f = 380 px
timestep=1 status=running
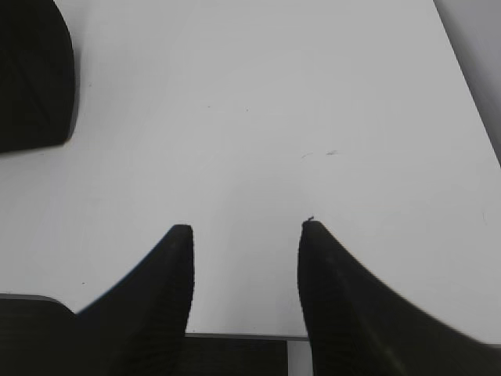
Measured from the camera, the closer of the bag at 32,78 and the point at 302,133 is the bag at 32,78.
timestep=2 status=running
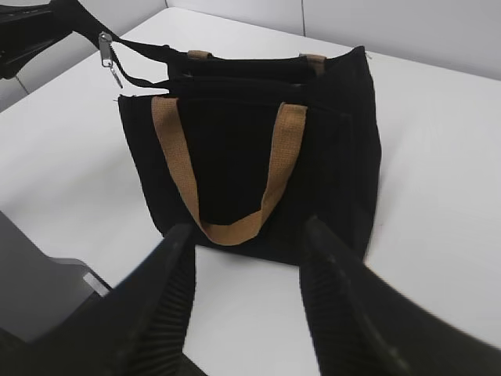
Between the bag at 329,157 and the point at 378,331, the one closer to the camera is the point at 378,331.
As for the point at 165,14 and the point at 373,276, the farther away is the point at 165,14.
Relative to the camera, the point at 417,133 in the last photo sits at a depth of 21.1 in.
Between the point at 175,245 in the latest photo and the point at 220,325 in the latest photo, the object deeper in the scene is the point at 220,325 in the latest photo.
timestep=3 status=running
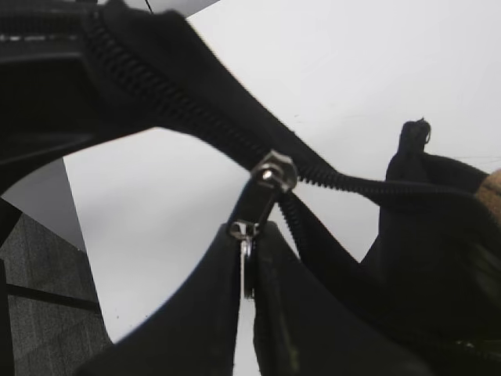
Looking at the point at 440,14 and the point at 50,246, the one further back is the point at 50,246.
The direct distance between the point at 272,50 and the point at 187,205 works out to 9.3 in.
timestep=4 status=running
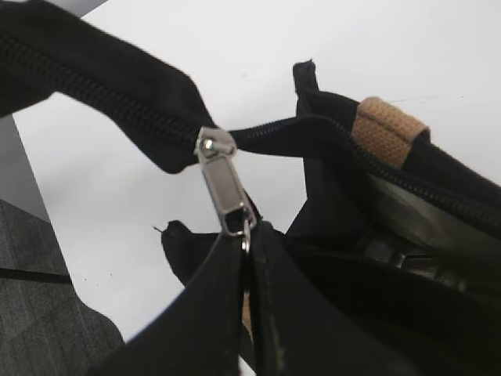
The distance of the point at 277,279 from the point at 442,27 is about 16.0 in.
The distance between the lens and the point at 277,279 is 3.3 in.
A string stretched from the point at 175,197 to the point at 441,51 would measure 12.0 in.
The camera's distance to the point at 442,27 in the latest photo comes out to 15.7 in.
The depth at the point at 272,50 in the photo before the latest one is 19.8 in.
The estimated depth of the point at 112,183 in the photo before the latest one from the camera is 17.7 in.
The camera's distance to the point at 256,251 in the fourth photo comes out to 3.9 in.
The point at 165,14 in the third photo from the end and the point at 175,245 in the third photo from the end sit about 39.0 in from each other.
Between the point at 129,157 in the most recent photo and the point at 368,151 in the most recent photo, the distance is 12.8 in.
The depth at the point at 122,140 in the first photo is 16.0 in.
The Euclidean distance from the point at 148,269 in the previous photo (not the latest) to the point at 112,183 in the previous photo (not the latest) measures 4.9 in.
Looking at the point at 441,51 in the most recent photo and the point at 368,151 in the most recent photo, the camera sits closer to the point at 368,151 in the most recent photo.
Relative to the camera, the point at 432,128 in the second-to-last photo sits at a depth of 15.1 in.
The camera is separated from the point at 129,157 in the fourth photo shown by 17.0 in.
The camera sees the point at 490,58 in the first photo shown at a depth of 17.8 in.
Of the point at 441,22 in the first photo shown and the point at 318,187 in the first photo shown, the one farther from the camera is the point at 441,22 in the first photo shown.
